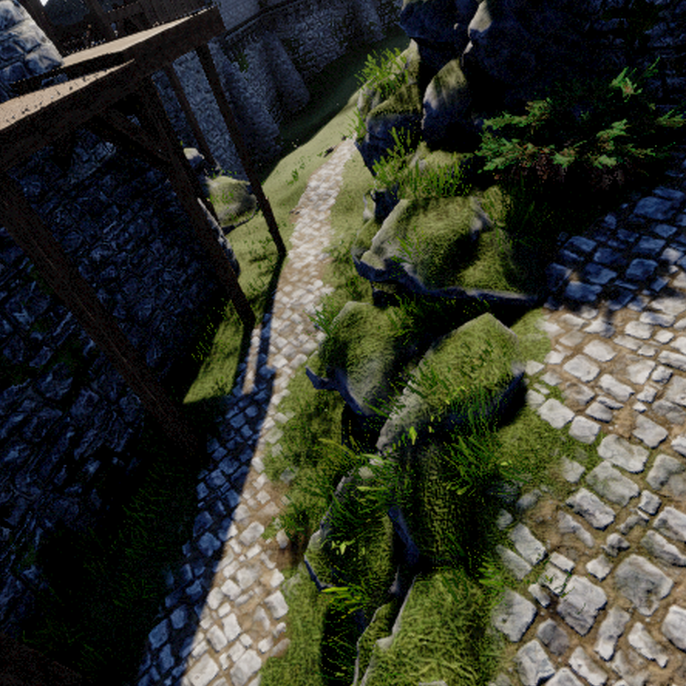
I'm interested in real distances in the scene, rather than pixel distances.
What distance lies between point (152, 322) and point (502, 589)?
31.4 ft

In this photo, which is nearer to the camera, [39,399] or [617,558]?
[617,558]

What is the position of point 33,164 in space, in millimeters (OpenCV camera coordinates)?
(-5820, -3342, 9711)

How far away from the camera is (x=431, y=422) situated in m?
5.54

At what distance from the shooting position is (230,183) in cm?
2002

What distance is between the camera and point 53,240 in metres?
6.79

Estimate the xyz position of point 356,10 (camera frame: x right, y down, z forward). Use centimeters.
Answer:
(104, -2426, 3705)

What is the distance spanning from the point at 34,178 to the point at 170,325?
388cm

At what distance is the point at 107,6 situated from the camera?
24.5 metres

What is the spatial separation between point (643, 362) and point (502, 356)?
147 centimetres

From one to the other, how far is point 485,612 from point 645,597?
129 centimetres

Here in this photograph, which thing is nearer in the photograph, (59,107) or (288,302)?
(59,107)

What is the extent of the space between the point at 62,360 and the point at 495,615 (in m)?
8.18

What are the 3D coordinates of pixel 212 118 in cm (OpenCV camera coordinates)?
(-648, -1121, 2550)

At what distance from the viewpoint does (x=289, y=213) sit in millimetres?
16850

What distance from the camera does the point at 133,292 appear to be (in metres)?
11.1

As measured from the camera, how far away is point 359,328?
7817 millimetres

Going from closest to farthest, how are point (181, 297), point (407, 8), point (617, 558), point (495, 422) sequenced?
point (617, 558) < point (495, 422) < point (407, 8) < point (181, 297)

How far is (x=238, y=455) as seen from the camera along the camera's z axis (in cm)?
913

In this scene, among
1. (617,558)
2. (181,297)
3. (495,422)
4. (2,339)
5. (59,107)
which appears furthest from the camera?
(181,297)

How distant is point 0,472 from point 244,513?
144 inches

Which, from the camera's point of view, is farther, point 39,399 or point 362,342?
point 39,399

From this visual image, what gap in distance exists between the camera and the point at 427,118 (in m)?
9.35
